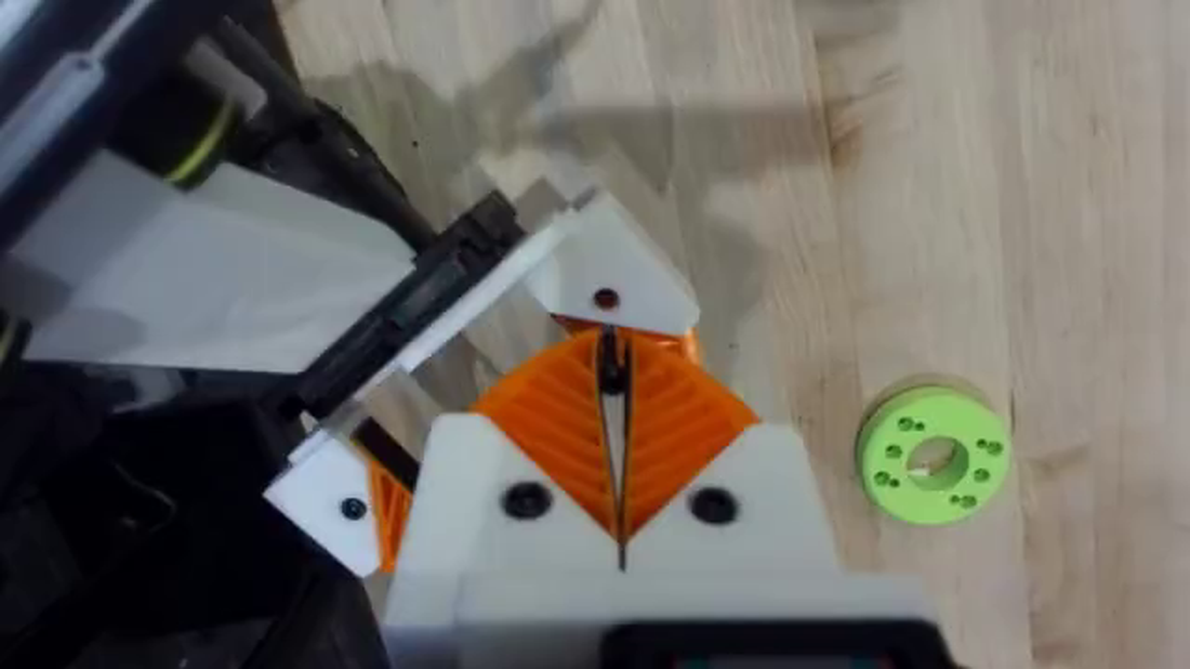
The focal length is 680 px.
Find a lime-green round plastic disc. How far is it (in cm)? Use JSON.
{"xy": [932, 419], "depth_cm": 41.0}
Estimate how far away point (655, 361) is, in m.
0.166
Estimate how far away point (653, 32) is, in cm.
37.6
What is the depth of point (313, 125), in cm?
22.3
